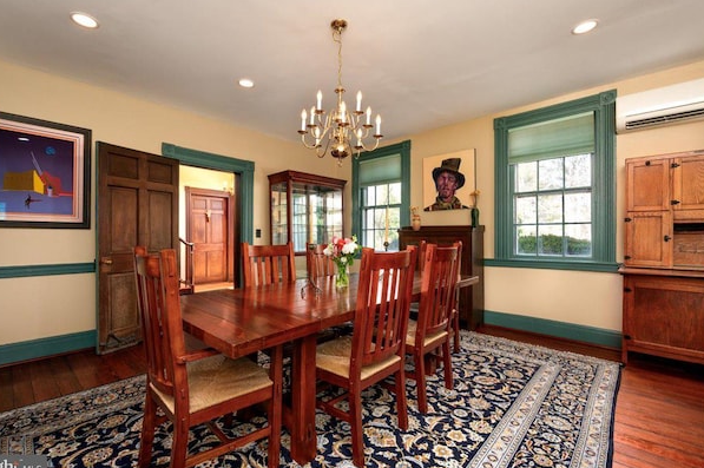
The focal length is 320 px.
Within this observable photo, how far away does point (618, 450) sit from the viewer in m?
1.79

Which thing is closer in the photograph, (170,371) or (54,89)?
(170,371)

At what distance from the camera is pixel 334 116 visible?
2.41m

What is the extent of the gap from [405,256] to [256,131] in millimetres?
3702

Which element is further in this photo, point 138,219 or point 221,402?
point 138,219

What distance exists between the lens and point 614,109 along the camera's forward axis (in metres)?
3.30

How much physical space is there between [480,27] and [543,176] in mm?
2152

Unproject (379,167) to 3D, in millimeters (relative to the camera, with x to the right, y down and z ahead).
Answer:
(444, -1106, 5387)

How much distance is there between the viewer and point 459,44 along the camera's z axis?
256 centimetres

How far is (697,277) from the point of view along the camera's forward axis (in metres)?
2.57

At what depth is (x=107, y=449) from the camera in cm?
170

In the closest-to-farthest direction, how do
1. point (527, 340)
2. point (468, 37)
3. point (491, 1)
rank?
point (491, 1), point (468, 37), point (527, 340)

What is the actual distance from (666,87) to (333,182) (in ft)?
13.1

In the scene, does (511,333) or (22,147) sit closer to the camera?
(22,147)

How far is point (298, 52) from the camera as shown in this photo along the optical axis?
8.65ft

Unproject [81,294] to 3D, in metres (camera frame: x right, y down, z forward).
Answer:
(-2.73, 0.60, 3.20)

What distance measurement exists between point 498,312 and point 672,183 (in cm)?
211

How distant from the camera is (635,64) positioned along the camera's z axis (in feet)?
9.66

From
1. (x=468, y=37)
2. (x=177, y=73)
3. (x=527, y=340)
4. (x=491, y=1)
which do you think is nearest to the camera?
(x=491, y=1)

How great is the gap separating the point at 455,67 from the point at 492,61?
30 cm

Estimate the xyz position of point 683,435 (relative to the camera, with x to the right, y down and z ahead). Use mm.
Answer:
(1895, 1153, 1924)

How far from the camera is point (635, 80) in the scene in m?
3.20

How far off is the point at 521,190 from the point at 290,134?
10.7 ft
